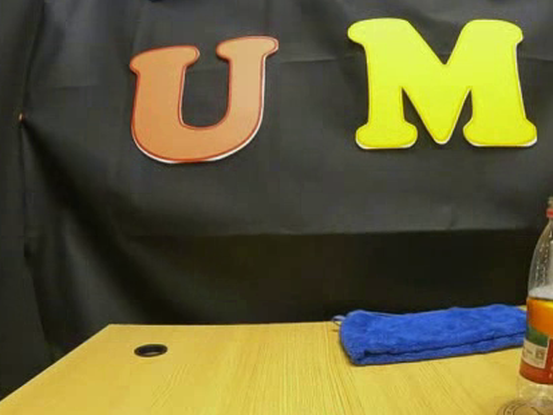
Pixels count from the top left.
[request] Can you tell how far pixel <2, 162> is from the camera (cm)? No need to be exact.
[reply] Depth: 75 centimeters.
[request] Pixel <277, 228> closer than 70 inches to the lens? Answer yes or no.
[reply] yes
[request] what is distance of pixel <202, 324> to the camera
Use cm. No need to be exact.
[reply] Roughly 78 centimeters.
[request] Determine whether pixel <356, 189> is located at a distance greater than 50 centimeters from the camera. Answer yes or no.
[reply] yes
